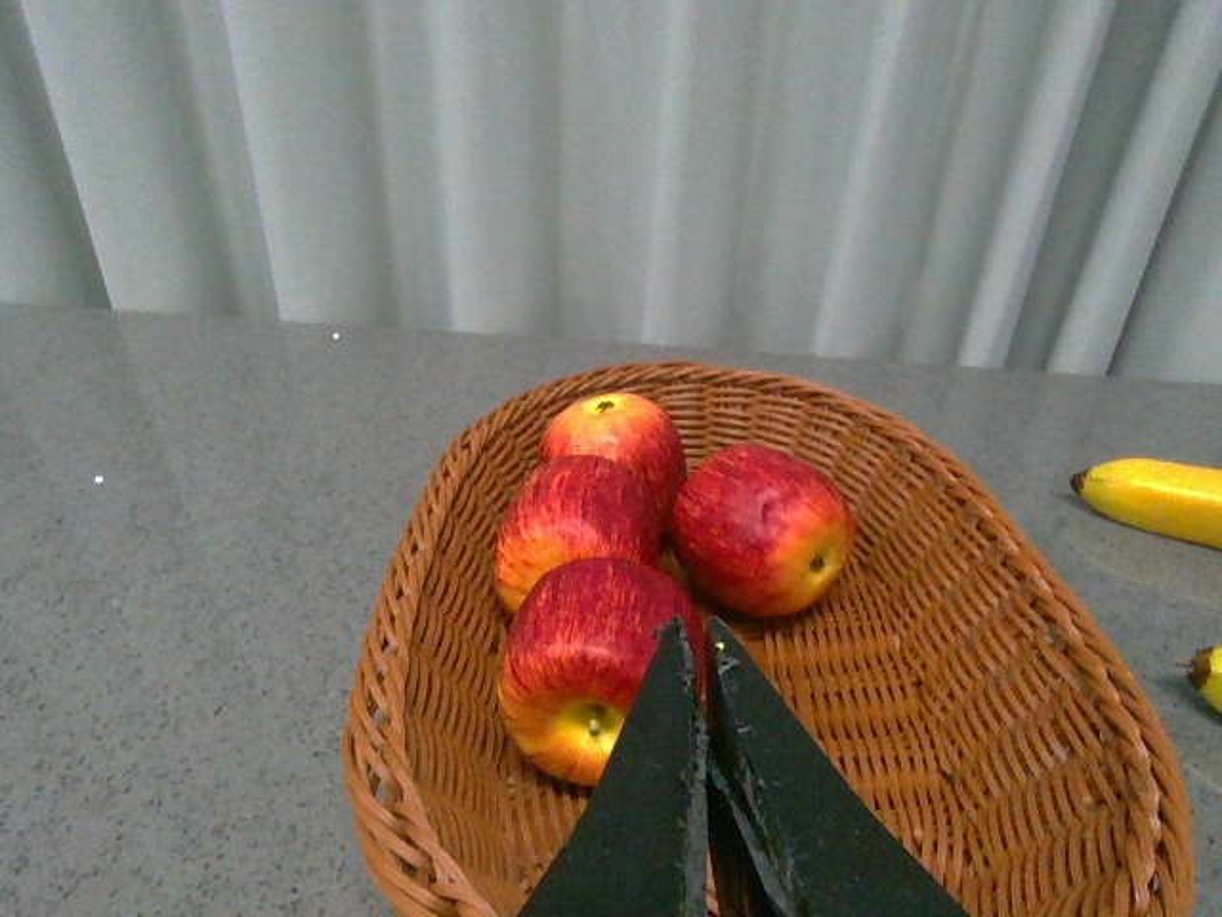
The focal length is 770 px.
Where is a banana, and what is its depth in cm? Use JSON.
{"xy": [1165, 497], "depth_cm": 40.5}
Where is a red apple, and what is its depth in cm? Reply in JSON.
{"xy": [579, 507], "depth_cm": 28.4}
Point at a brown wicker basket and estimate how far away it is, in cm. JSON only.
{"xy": [951, 677], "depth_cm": 28.5}
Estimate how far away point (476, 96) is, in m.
0.548
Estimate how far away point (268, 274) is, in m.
0.653
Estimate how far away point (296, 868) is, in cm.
23.9
